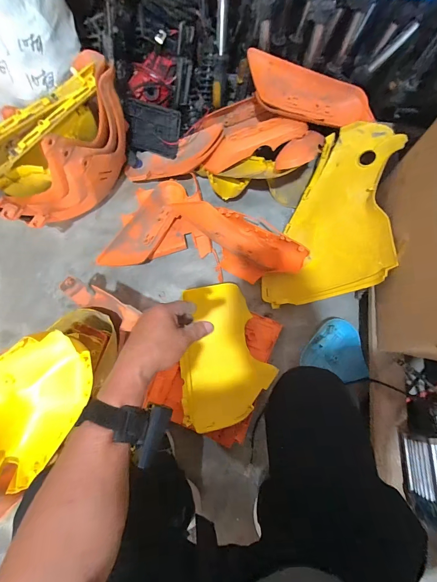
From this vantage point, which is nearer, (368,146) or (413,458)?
(413,458)

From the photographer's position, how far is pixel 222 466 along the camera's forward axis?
28.24 inches

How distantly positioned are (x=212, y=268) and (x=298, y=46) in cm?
66.7

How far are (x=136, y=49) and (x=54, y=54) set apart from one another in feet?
0.96

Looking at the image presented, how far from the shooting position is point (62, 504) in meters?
0.25

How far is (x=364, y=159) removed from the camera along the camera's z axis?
2.404 ft

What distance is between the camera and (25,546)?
23.7cm

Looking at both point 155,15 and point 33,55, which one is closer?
point 33,55

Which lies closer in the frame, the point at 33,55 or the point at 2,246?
the point at 33,55

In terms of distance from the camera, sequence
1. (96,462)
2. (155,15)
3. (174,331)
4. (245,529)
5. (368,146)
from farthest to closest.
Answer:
(155,15) → (368,146) → (245,529) → (174,331) → (96,462)

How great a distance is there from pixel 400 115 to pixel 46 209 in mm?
1168

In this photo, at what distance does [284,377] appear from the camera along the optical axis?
541 millimetres

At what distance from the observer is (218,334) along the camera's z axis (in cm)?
74.1

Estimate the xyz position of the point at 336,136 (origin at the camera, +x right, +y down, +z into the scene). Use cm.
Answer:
(31.3, -40.9, 76.1)

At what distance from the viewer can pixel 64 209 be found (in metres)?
0.81

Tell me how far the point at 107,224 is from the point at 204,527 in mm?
797

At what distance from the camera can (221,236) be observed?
0.84m

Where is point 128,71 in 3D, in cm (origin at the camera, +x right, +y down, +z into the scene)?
(-28.1, -68.4, 89.4)

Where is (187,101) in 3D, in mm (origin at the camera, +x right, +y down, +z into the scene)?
(-91, -561, 850)

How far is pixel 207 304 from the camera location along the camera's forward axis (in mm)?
746

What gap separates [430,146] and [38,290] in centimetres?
102.3

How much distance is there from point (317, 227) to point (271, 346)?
1.149 ft

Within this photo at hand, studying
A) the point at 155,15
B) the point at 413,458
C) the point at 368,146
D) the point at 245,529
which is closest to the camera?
the point at 413,458
